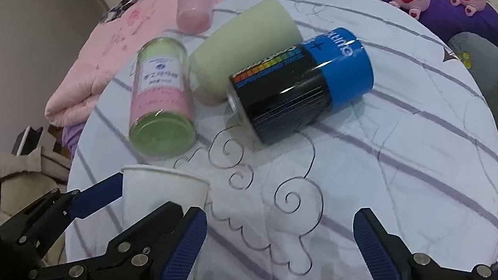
Tell me the width of the can at (x=277, y=95) in the real world.
5.8 cm, roughly.
How far from the camera would you say the can at (x=277, y=95) is?
Its depth is about 16.9 cm.
